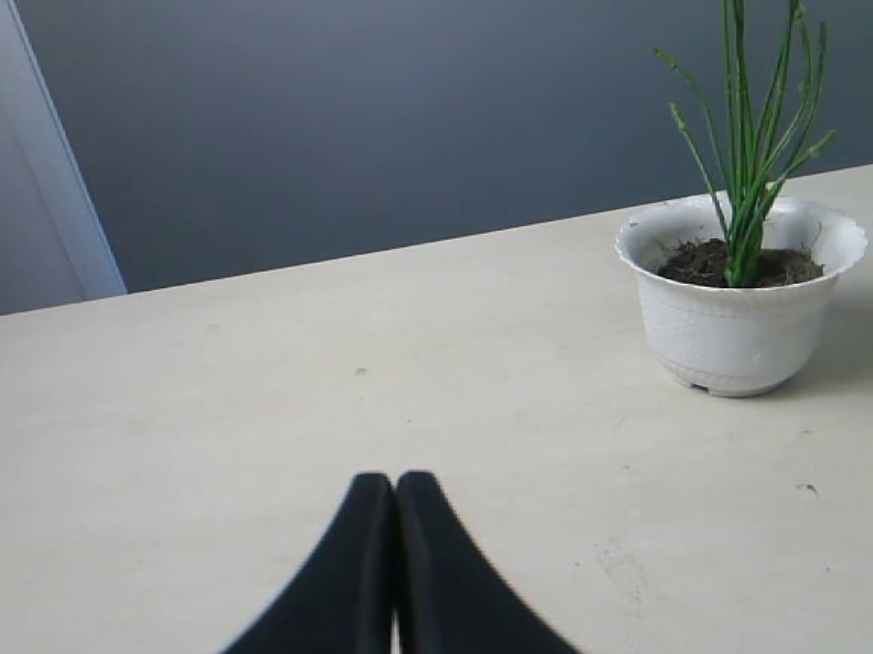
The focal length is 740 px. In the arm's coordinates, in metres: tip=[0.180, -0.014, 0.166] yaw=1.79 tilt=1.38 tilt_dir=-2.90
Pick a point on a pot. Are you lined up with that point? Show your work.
Pot: pixel (738, 298)
Going straight down, the gripper lands: below the picture
Offset right in the picture ≈ 0.176 m
Offset up in the picture ≈ 0.276 m
Picture right, in the arm's axes = (cos(yaw), sin(yaw)) = (cos(1.79), sin(1.79)) = (-0.217, 0.976)
Picture up, in the arm's axes = (-sin(yaw), cos(yaw)) = (-0.976, -0.217)
Move = offset right · picture right + offset up · picture up = 0.176 · (-0.217, 0.976) + 0.276 · (-0.976, -0.217) = (-0.308, 0.112) m
Goal = tip + move = (0.180, -0.014) + (-0.308, 0.112) = (-0.128, 0.098) m
Distance to move = √((-0.308)² + 0.112²) = 0.328 m
Lined up (within 0.02 m)? 0.328 ≥ 0.02, so no
